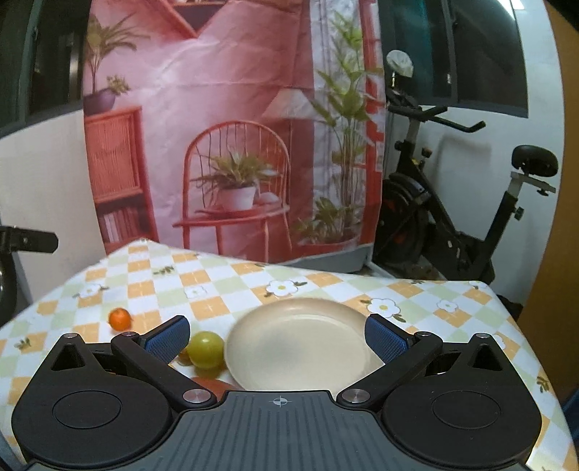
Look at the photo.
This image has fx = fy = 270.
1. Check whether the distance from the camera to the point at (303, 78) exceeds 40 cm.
yep
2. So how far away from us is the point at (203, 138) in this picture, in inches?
33.0 in
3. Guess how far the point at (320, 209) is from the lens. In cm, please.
114.5 cm
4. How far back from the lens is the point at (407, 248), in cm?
125.4 cm
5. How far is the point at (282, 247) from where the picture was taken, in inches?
44.7 in
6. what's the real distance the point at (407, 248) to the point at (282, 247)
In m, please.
0.648 m
